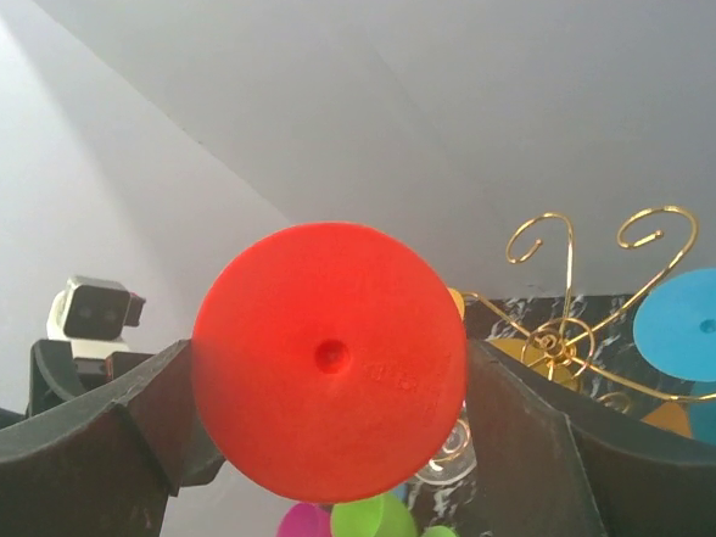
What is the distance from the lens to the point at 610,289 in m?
0.77

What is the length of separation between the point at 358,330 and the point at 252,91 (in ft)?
2.20

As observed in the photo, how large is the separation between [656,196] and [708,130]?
10.2 centimetres

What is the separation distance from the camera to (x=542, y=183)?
0.66m

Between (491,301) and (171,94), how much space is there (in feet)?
2.08

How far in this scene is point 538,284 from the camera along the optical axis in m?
0.84

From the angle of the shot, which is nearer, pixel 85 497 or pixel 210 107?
pixel 85 497

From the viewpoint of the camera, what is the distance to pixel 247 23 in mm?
639

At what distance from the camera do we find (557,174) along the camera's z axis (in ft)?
2.09

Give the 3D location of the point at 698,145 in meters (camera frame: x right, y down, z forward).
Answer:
(0.334, -0.121, 0.528)

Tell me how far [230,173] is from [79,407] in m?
0.89

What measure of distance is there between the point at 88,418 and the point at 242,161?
0.87 metres

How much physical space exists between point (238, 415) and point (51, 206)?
75.9 centimetres

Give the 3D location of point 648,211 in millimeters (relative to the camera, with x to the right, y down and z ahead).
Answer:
(325, -64, 599)

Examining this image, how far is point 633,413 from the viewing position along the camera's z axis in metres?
0.64

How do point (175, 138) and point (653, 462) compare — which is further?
point (175, 138)

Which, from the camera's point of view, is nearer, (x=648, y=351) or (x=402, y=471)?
(x=402, y=471)

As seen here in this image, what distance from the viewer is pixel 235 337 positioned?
140 millimetres

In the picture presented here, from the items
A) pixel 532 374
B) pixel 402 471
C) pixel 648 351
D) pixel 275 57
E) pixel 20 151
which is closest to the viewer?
pixel 532 374

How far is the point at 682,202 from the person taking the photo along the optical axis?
0.59 meters

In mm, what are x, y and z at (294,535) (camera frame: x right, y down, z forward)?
(-85, 352, 683)

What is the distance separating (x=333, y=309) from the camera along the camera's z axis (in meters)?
0.14

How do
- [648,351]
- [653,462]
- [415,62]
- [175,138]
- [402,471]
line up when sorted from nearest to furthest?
[653,462] → [402,471] → [648,351] → [415,62] → [175,138]
